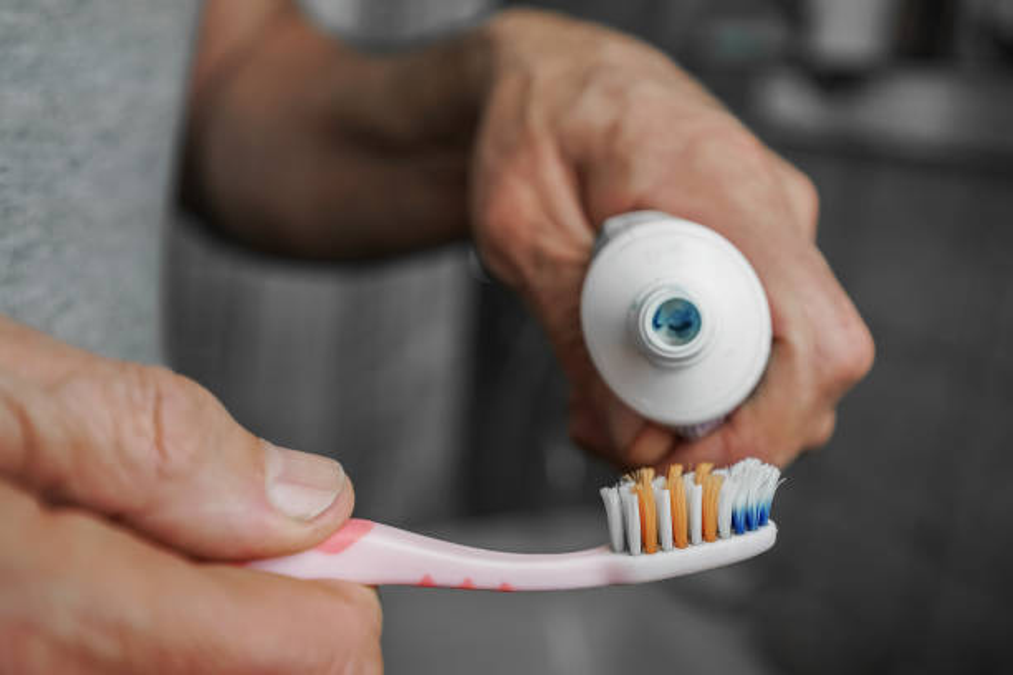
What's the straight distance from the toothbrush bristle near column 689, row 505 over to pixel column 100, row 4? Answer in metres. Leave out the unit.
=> 0.146
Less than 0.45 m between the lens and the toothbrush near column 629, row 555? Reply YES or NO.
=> YES.
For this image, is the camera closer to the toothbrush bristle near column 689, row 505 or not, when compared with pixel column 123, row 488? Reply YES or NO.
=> NO.
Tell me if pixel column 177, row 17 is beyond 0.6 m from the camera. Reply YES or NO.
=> NO.
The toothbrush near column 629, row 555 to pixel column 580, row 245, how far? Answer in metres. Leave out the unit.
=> 0.062
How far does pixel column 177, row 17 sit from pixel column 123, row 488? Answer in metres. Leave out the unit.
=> 0.144
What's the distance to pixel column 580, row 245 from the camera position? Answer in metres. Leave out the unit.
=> 0.235
